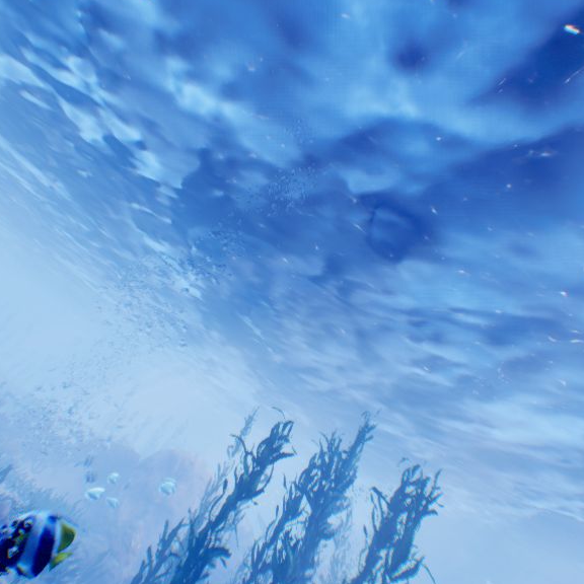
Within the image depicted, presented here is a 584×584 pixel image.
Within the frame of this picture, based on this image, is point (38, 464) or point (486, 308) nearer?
point (486, 308)

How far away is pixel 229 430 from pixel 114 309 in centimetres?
3616

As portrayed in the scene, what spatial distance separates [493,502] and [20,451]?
30.1 meters

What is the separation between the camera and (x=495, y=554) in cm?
2779

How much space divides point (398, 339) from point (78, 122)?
15.1m

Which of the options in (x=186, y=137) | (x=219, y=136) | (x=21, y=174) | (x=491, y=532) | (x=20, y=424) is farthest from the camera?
(x=491, y=532)

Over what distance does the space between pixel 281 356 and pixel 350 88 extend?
54.8 ft

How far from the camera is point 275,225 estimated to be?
36.9ft

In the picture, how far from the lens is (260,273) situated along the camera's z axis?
14270mm

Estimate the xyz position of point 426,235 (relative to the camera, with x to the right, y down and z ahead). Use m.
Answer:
(3.52, -1.49, 8.55)

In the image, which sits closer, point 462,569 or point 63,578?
point 63,578

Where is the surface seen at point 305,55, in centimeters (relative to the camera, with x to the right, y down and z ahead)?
(28, -491, 656)

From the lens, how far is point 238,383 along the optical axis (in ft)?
109

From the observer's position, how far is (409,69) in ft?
19.4

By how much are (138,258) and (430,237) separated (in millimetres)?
17840

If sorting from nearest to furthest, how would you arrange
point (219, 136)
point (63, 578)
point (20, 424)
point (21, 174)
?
point (219, 136), point (63, 578), point (21, 174), point (20, 424)

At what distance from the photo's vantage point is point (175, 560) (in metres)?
10.9

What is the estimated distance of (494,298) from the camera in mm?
9064

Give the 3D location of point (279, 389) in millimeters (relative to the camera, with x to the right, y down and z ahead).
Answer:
(-1092, 8108, 27338)

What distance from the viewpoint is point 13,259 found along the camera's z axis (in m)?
45.4

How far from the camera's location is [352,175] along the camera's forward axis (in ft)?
27.0

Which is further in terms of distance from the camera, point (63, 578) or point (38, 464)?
point (38, 464)

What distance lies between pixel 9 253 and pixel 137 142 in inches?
1839
